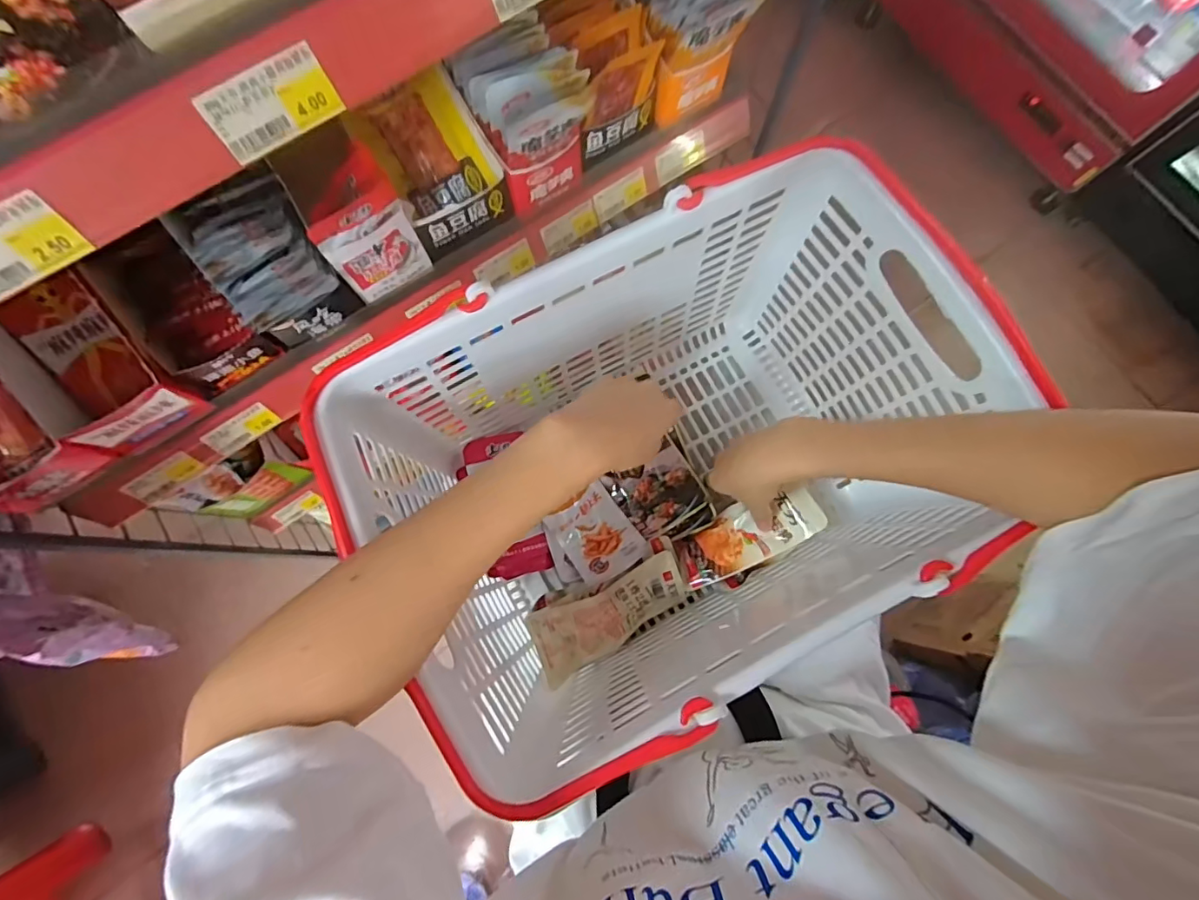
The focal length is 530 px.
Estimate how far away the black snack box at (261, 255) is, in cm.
42.2
